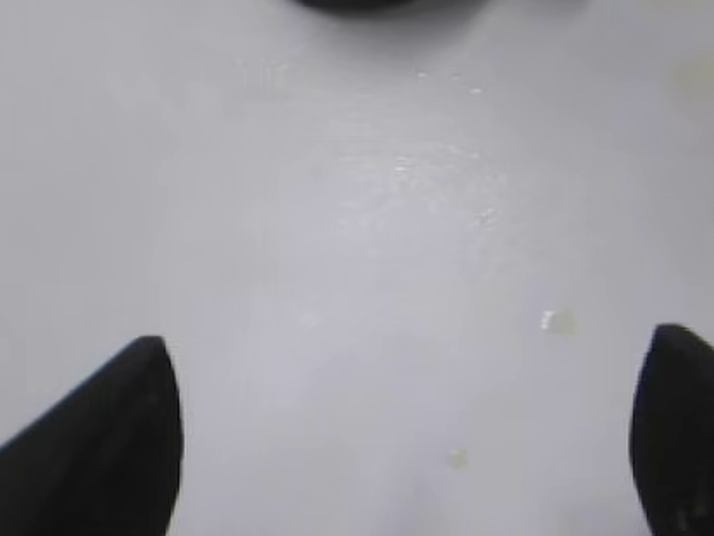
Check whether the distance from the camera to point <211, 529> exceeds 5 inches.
yes

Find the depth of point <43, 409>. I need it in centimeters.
approximately 25.6 centimeters

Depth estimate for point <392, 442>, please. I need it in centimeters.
approximately 23.8 centimeters

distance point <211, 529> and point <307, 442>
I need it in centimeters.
approximately 3.5 centimeters

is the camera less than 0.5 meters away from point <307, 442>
yes

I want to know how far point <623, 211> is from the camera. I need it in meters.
approximately 0.243 meters

